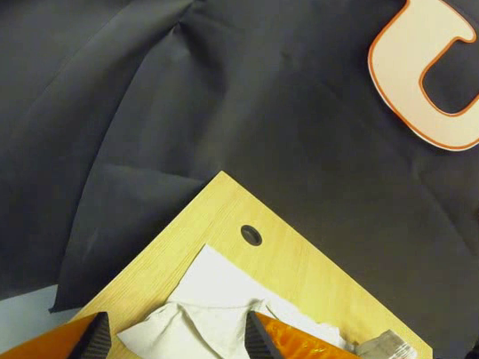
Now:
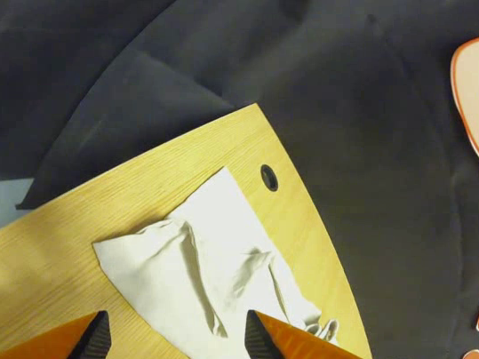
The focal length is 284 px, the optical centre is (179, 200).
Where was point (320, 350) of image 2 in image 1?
on the gripper
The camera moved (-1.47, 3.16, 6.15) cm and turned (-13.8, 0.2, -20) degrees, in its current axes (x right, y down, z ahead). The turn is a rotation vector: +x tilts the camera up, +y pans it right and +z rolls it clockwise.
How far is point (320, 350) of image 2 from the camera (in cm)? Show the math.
In image 1: it moves with the camera, so can't triangulate
Depth by eye ≈ 9.2 cm
